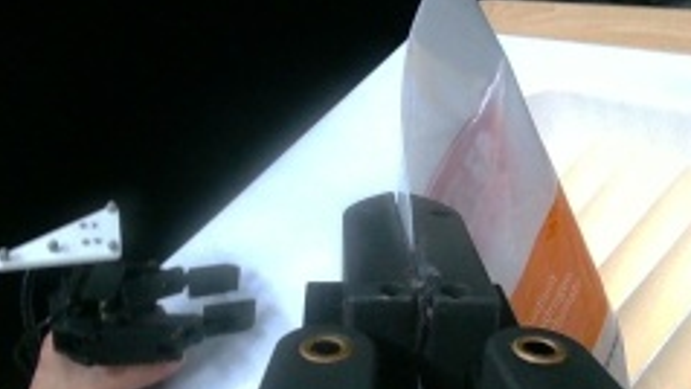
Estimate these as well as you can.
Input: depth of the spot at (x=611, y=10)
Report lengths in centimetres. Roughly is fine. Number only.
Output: 58
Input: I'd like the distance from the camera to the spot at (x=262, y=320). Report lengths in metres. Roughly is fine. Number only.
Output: 0.48
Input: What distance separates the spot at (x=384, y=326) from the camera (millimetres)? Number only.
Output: 80
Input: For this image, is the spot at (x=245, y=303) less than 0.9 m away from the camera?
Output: yes
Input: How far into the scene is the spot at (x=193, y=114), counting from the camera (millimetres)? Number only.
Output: 1240
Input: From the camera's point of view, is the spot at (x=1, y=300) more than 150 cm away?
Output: no
